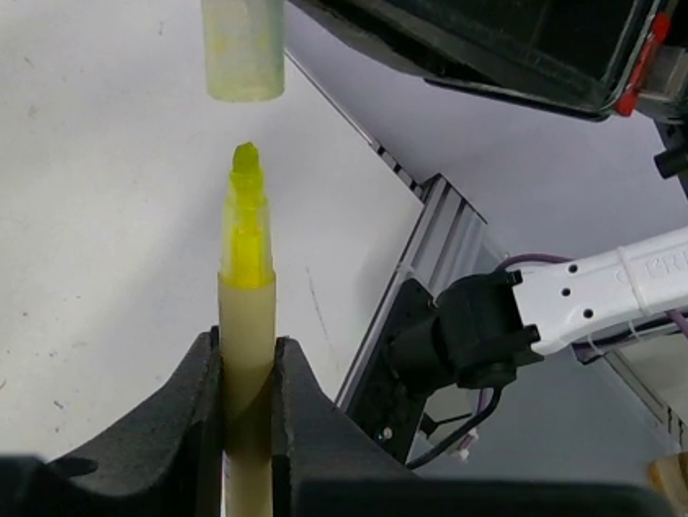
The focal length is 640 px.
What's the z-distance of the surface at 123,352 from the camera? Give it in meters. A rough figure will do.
approx. 0.44 meters
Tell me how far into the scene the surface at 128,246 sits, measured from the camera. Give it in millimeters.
approx. 475 millimeters
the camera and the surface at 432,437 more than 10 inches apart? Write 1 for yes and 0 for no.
1
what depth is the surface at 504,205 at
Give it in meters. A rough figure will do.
approx. 0.82 meters
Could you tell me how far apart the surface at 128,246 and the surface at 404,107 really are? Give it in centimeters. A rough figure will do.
approx. 41 centimeters
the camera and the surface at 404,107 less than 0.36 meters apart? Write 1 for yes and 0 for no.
0
